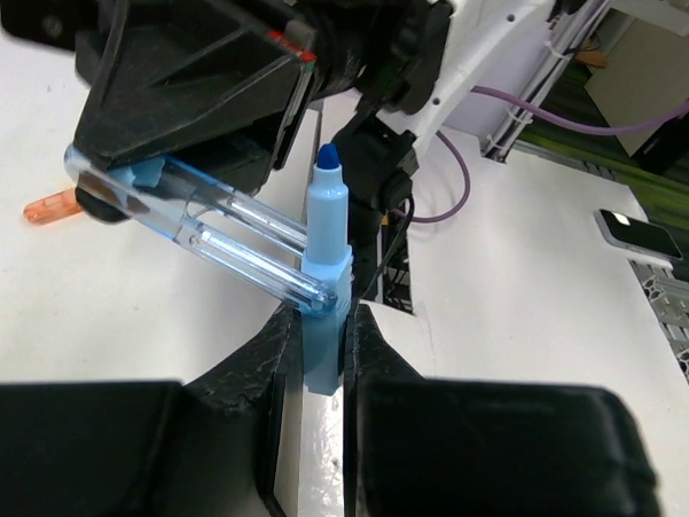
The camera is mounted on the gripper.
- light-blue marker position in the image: (326, 258)
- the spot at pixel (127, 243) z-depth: 442 mm
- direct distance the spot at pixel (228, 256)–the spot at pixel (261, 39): 85 mm
